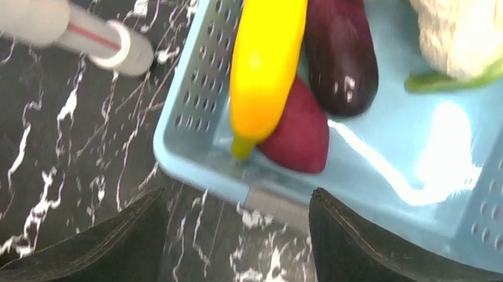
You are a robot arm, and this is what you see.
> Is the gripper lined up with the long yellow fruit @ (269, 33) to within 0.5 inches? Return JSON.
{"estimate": false}
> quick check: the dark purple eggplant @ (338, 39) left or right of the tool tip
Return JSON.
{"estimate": "right"}
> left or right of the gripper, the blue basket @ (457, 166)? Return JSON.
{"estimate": "right"}
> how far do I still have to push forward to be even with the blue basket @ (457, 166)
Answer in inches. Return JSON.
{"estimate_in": 2.8}
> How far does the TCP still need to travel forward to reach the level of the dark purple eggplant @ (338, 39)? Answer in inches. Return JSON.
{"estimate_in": 4.7}
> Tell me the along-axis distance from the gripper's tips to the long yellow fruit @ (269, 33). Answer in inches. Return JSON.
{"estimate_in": 3.4}
